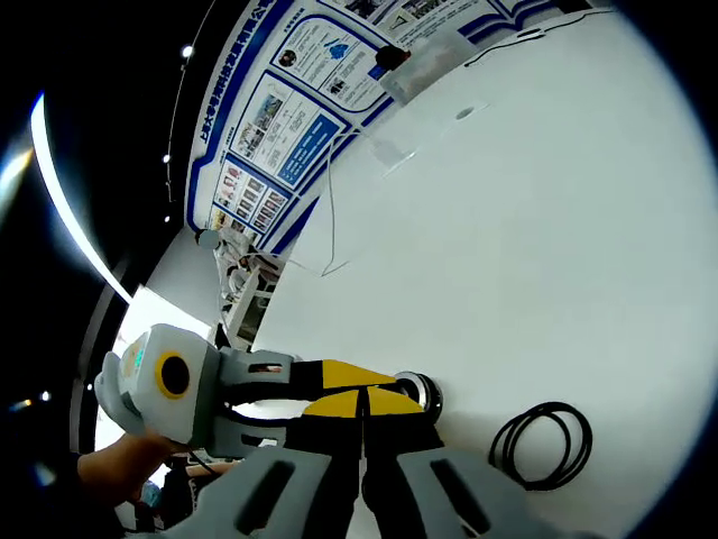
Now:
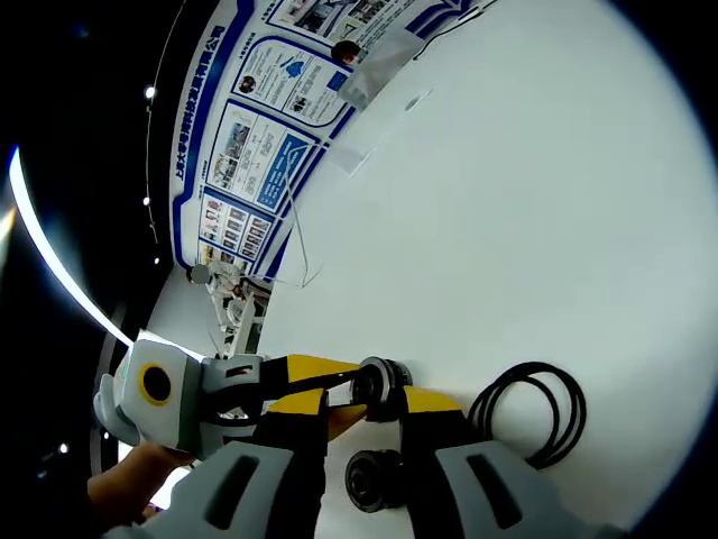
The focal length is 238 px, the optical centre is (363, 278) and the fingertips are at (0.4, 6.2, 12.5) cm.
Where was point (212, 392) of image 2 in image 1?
[231, 385]
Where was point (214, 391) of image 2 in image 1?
[234, 384]
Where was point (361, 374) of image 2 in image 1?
[396, 387]
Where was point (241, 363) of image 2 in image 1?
[268, 359]
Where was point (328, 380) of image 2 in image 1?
[363, 388]
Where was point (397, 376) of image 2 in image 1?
[432, 394]
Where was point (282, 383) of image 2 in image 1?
[314, 387]
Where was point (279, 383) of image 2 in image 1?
[311, 386]
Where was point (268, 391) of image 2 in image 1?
[296, 391]
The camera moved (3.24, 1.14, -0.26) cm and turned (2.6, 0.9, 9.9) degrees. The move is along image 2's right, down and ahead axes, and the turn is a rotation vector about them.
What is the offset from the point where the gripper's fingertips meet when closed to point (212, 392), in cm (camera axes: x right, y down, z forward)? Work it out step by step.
Match in image 1: (231, 385)
Lens distortion: too large to triangulate
Estimated depth ≈ 13.5 cm
Right of the camera ≈ -11.2 cm
Down from the camera ≈ 8.5 cm
From the fingertips = (right, down, depth) - fingertips = (-11.2, 8.5, 13.5) - (0.4, 6.2, 12.5) = (-11.6, 2.3, 1.0) cm
If I closed now, would that point be between the fingertips? no
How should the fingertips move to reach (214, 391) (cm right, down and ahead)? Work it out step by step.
Match in image 1: (234, 384)
Lens distortion: too large to triangulate
Estimated depth ≈ 13.5 cm
Right of the camera ≈ -10.9 cm
Down from the camera ≈ 8.3 cm
From the fingertips = (right, down, depth) - fingertips = (-10.9, 8.3, 13.5) - (0.4, 6.2, 12.5) = (-11.3, 2.1, 1.0) cm
If I closed now, would that point be between the fingertips? no
